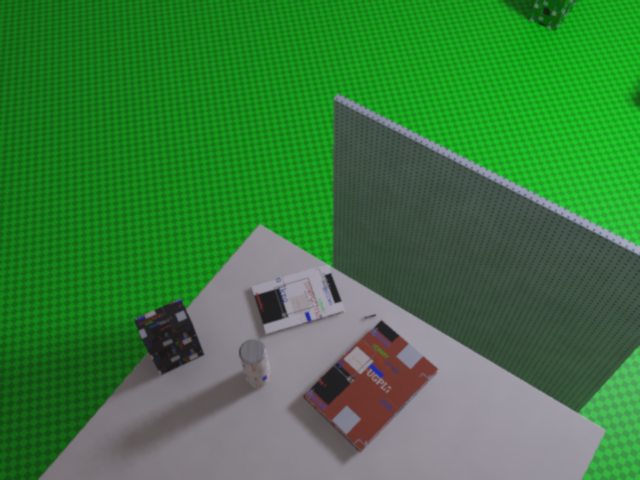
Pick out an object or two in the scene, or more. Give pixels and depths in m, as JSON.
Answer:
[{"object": "can", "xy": [255, 363], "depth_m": 1.403}]

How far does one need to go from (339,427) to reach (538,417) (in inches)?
15.86

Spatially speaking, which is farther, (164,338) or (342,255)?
(342,255)

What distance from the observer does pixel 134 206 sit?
278.4cm

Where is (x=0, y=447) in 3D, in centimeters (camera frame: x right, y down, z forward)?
(-100.9, 65.5, 231.2)

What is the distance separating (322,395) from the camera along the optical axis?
1.48 m

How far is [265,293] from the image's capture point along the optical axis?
1.62m

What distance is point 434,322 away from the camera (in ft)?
7.59

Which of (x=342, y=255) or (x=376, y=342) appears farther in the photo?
(x=342, y=255)

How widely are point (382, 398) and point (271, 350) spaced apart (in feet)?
0.84

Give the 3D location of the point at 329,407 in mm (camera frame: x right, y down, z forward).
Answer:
(19, 336, 1469)

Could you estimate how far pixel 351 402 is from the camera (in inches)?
58.01

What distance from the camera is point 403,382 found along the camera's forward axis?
4.901 feet

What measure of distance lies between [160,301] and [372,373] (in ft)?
4.14

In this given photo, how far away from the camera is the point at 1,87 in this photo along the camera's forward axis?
3.11 meters

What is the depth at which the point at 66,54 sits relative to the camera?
10.524 ft

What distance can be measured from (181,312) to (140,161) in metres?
1.60

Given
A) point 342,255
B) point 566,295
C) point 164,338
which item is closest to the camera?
point 164,338
